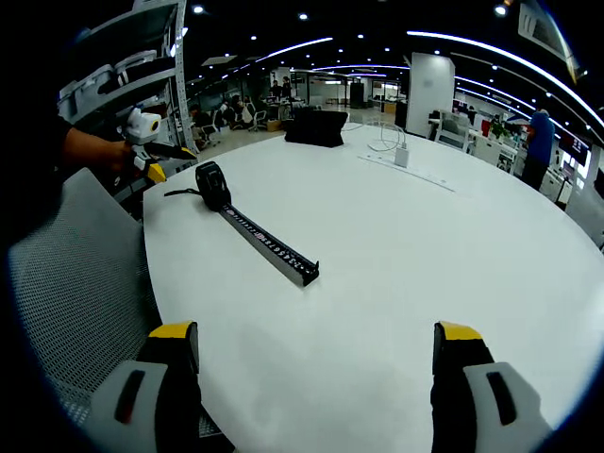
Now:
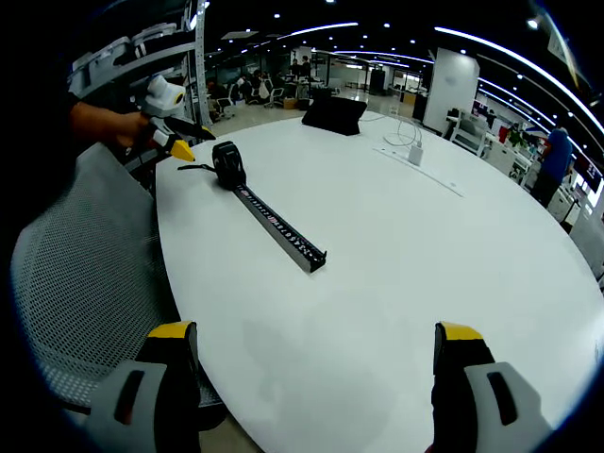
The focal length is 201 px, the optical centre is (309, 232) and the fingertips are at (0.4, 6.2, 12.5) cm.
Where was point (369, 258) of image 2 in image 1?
[364, 264]
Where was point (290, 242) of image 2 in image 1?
[279, 256]
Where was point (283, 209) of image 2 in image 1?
[269, 225]
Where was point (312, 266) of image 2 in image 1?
[304, 279]
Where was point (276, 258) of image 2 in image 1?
[266, 274]
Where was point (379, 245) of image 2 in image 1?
[374, 250]
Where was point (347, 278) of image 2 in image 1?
[343, 288]
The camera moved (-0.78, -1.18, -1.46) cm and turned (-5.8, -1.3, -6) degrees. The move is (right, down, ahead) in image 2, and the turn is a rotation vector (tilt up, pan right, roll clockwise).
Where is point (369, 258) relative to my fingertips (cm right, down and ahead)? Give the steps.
In image 1: (364, 264)
Lens distortion: small
Without the rotation = (364, 264) rotated by (5.8, 1.3, 6) degrees = (366, 249)
Disparity in y = 249 - 258 = -9 px, too small to triangulate
Depth ≈ 25.7 cm
Right of the camera ≈ 7.9 cm
Down from the camera ≈ 3.4 cm
Offset = (right, down, depth) - fingertips = (7.9, 3.4, 25.7) - (0.4, 6.2, 12.5) = (7.5, -2.8, 13.2) cm
Is that point where the fingertips would close? no
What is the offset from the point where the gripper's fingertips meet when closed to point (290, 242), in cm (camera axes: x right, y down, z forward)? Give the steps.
In image 1: (279, 256)
Lens distortion: small
Without the rotation = (279, 256) rotated by (5.8, 1.3, 6) degrees = (283, 233)
Disparity in y = 233 - 242 = -9 px, too small to triangulate
Depth ≈ 25.4 cm
Right of the camera = (x - centre x) × depth / focal length = (290 - 309) × 25.4 / 201 = -2.4 cm
Down from the camera = (y - centre y) × depth / focal length = (242 - 232) × 25.4 / 201 = 1.3 cm
Offset = (right, down, depth) - fingertips = (-2.4, 1.3, 25.4) - (0.4, 6.2, 12.5) = (-2.8, -4.9, 12.9) cm
Is that point where the fingertips would close? no
